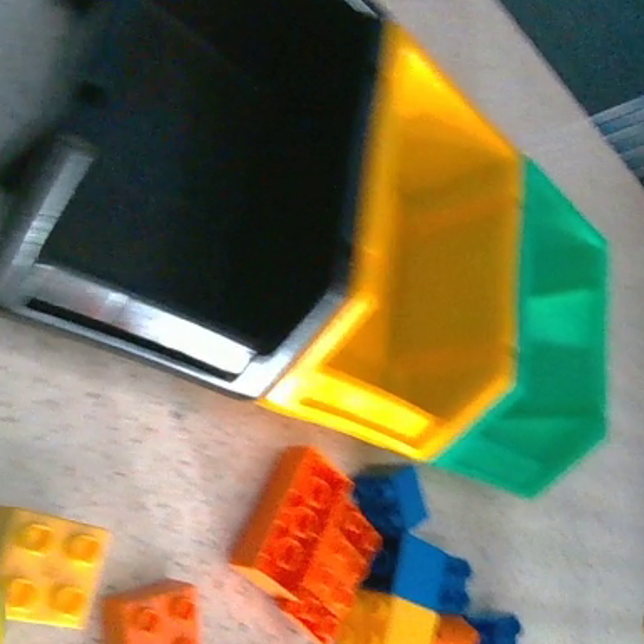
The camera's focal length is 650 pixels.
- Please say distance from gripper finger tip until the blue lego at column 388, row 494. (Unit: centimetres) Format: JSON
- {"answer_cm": 24.6}
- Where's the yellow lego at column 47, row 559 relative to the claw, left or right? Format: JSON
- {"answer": "left"}
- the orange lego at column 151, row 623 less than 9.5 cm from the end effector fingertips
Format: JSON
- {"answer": false}
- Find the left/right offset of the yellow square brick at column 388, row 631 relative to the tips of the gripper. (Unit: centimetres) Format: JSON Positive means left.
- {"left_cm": -3.3}
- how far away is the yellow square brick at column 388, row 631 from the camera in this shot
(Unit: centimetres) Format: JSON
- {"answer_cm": 31.7}
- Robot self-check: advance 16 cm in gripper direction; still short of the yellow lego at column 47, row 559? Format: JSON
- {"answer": false}
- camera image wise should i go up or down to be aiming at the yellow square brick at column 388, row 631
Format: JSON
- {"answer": "down"}
